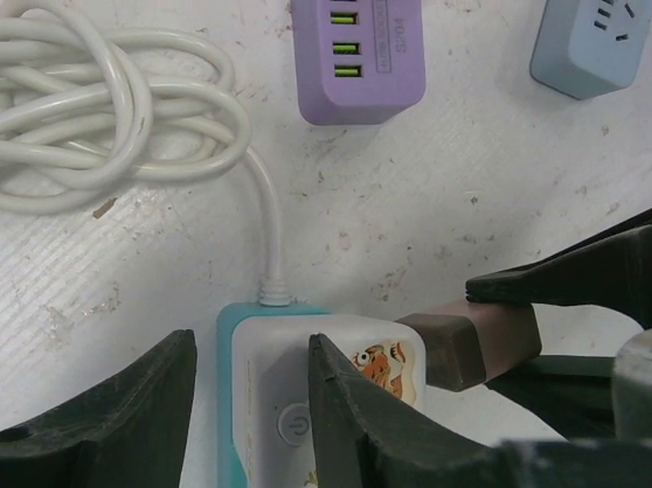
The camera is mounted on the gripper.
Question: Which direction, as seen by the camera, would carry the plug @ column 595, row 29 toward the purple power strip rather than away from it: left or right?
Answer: left

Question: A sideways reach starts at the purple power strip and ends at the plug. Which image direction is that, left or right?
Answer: right

